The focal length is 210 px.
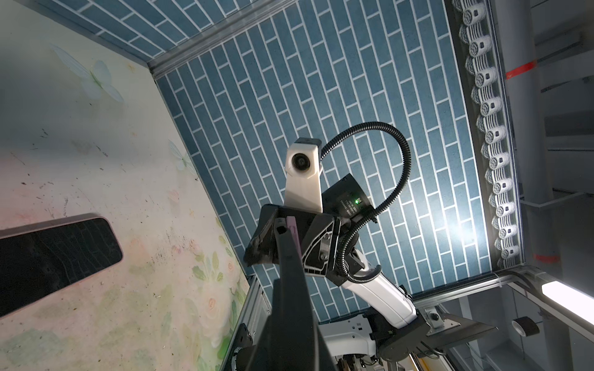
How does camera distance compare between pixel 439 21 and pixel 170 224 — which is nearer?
pixel 170 224

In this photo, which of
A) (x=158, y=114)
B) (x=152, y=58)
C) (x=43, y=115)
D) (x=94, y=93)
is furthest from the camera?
(x=152, y=58)

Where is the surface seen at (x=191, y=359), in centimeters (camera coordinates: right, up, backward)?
(-18.8, -28.2, -40.3)

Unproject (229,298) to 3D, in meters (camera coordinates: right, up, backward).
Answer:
(-0.169, -0.253, -0.588)

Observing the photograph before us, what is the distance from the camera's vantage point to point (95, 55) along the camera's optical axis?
16.80 inches

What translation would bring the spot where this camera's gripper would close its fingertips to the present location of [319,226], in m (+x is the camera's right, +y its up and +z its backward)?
(0.033, 0.027, -0.123)

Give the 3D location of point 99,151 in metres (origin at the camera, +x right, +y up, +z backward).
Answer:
(-0.330, 0.085, -0.361)

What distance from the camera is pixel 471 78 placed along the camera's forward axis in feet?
1.934

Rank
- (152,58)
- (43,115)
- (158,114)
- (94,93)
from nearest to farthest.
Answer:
(43,115) < (94,93) < (158,114) < (152,58)

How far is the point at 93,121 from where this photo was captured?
0.371 metres

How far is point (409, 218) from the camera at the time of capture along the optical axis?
2.319 feet

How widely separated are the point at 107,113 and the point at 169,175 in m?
0.162

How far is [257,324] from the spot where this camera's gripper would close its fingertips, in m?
0.689

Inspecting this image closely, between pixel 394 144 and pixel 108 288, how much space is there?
74.5 centimetres

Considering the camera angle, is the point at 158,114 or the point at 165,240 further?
the point at 158,114

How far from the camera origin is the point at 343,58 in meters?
0.604

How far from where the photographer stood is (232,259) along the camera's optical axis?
678 millimetres

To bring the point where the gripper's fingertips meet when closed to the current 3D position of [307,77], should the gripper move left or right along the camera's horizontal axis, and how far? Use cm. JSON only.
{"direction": "right", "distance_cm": 5.4}

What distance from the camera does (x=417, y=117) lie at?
626 mm

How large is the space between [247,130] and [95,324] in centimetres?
55.6

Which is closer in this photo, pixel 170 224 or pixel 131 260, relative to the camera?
pixel 131 260

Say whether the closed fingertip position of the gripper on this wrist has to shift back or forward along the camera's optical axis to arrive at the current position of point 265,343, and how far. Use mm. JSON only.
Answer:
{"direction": "back", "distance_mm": 22}

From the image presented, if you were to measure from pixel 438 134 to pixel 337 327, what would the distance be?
597 mm

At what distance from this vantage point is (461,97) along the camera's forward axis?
1.983 feet

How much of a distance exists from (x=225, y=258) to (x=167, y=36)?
59.7cm

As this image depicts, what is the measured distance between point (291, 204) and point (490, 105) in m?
0.733

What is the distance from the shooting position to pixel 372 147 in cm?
65.8
